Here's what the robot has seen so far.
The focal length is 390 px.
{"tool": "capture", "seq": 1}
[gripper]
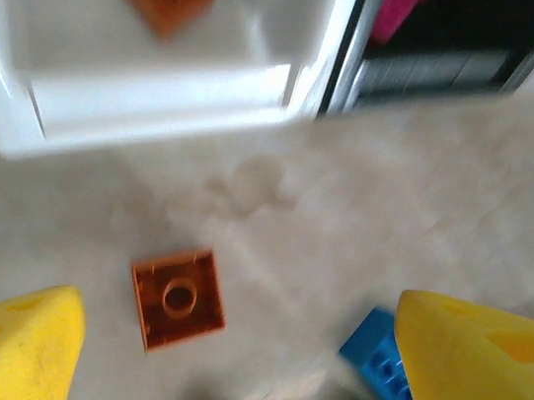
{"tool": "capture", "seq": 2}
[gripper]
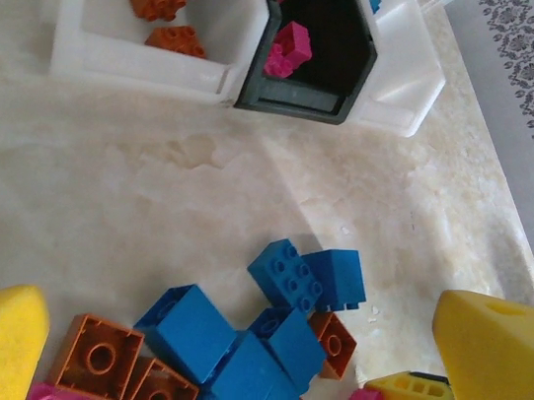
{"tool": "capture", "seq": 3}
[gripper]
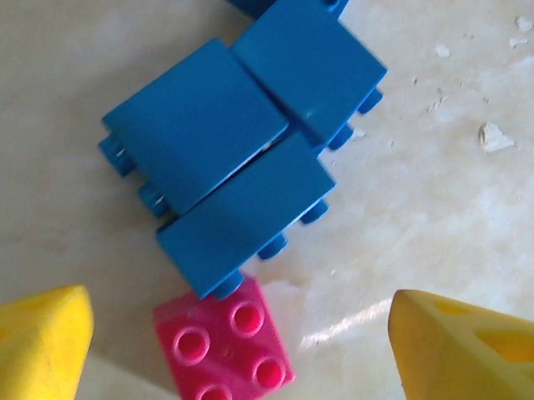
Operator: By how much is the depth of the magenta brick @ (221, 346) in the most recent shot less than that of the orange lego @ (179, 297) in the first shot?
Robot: 4.3 cm
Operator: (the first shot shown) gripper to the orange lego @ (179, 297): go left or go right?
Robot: Left
